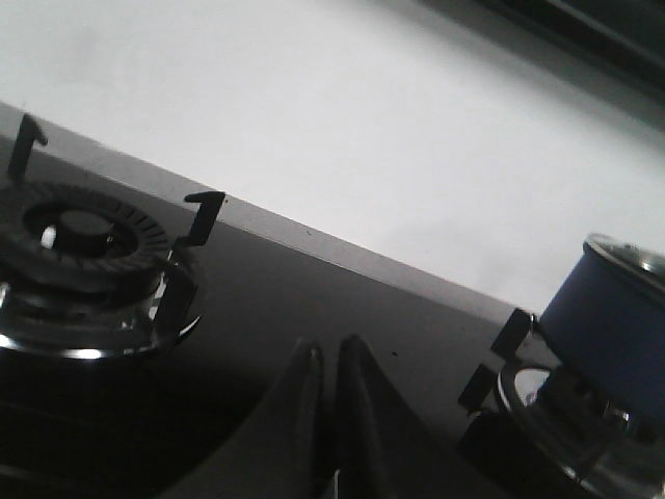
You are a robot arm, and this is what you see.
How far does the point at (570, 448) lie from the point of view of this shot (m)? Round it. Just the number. 0.38
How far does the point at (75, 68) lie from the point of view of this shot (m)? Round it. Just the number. 0.54
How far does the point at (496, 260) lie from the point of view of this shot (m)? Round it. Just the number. 0.66
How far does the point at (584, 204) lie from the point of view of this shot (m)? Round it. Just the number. 0.64
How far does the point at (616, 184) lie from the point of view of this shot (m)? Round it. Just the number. 0.63
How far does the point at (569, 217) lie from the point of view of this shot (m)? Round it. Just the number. 0.65
